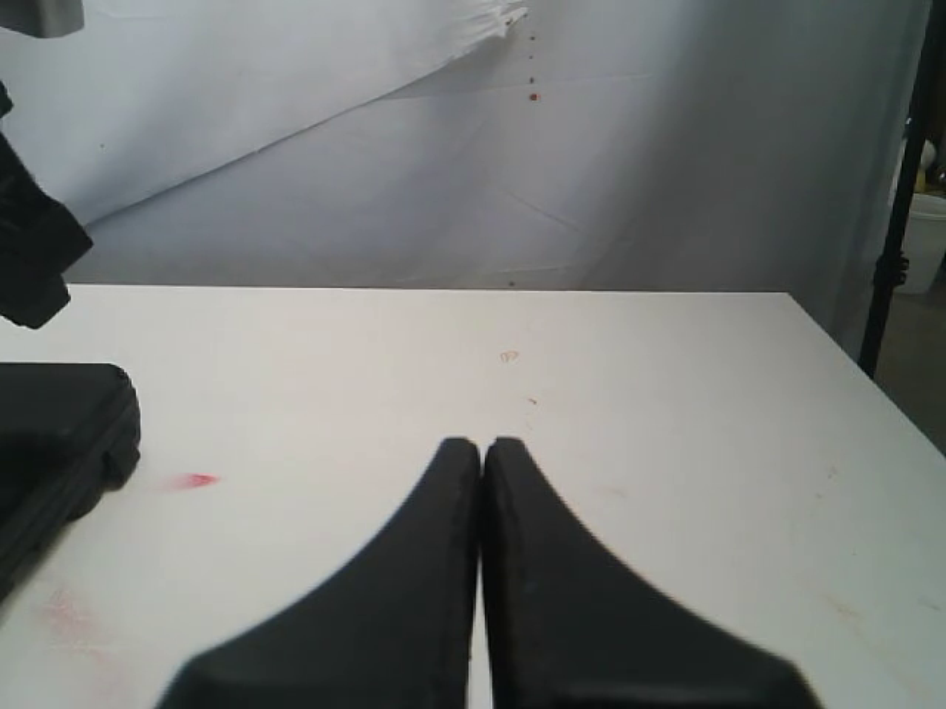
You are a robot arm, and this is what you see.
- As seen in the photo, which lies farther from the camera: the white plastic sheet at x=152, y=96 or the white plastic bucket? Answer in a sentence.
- Comparing the white plastic sheet at x=152, y=96 with the white plastic bucket, the object at greater depth is the white plastic bucket.
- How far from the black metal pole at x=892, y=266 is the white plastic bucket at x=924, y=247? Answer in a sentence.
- The estimated distance from the black metal pole at x=892, y=266 to the white plastic bucket at x=924, y=247 is 169 cm.
